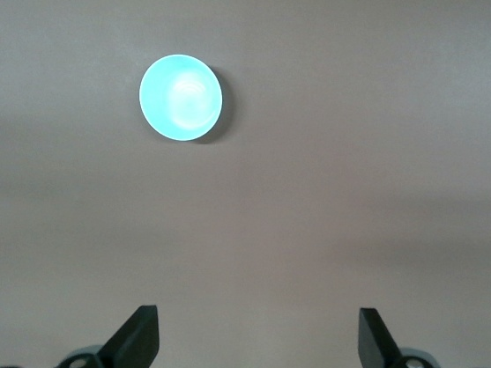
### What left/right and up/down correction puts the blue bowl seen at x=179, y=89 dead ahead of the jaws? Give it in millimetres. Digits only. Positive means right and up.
(-145, +173)

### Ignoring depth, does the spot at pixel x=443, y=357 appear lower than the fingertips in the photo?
yes

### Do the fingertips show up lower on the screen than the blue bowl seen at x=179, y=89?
yes

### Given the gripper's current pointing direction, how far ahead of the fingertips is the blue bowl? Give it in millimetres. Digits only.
375

